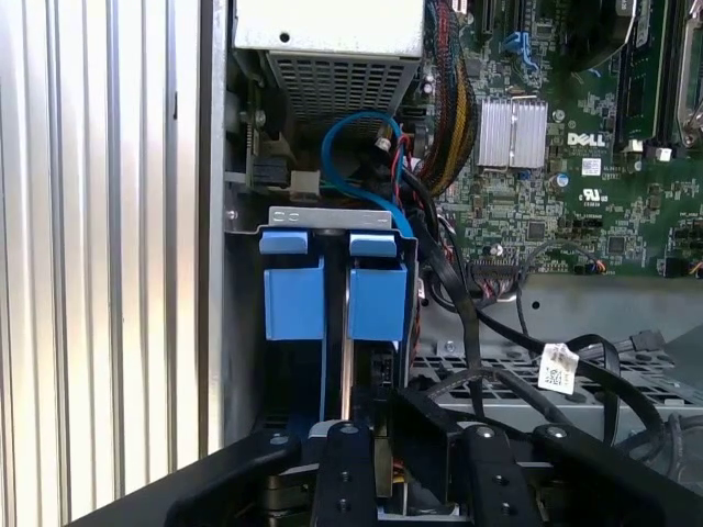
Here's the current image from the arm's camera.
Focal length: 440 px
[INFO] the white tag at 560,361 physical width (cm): 1.1
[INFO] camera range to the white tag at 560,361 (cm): 15.5
